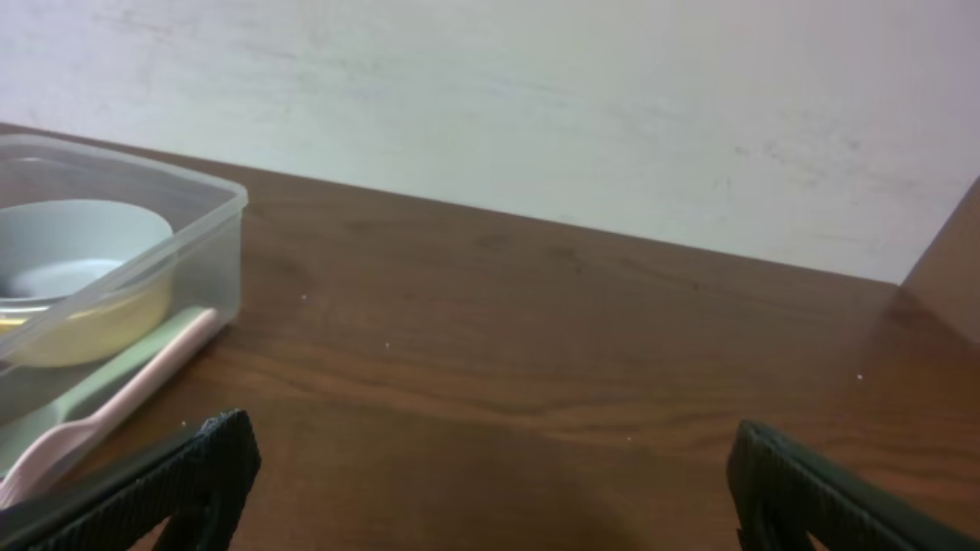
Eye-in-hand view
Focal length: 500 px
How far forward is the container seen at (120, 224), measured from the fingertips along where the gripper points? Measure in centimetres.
about 23.7 cm
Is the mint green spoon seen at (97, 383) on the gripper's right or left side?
left
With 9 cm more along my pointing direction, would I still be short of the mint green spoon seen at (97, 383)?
yes
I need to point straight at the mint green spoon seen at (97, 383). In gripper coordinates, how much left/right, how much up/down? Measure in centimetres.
left 21.0 cm / down 9.3 cm
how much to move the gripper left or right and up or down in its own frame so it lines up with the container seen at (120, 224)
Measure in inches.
left 9.6 in / down 1.4 in
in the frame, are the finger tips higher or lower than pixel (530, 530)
higher
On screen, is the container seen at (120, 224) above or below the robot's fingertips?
above
